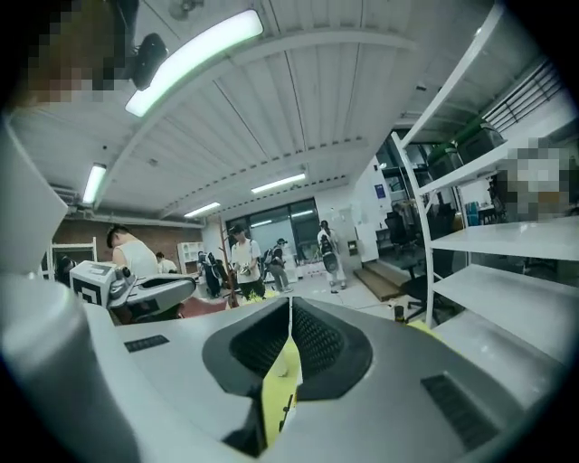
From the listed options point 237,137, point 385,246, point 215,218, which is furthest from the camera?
point 215,218

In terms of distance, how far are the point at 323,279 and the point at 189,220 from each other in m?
4.771

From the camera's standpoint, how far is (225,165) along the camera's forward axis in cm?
230.8

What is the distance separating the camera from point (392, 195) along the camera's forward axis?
159.15 inches

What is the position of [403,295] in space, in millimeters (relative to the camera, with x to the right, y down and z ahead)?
(1824, 1058, 1734)

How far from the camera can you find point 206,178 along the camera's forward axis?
2.528 meters

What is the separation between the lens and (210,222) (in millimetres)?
4592

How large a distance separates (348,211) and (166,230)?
5700 mm

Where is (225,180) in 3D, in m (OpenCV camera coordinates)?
(-1.408, -1.082, 2.707)

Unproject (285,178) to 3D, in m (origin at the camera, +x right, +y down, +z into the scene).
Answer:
(-0.112, -1.074, 2.735)

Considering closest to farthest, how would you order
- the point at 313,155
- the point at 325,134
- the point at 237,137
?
the point at 237,137, the point at 325,134, the point at 313,155

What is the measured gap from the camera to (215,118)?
1301 mm

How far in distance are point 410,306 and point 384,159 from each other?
16.486 feet

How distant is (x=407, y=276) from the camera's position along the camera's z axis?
1.983 meters

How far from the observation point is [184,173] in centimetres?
209.9

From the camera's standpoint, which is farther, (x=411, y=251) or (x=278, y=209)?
(x=278, y=209)

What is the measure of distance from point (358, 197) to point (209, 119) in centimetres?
424.7

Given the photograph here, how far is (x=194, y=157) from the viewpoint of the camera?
184.5cm

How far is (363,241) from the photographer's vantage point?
3593 mm

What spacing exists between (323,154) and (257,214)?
3230 millimetres

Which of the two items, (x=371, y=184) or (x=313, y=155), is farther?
(x=371, y=184)

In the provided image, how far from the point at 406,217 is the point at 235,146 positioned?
516.8 centimetres

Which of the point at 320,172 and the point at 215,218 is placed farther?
the point at 215,218
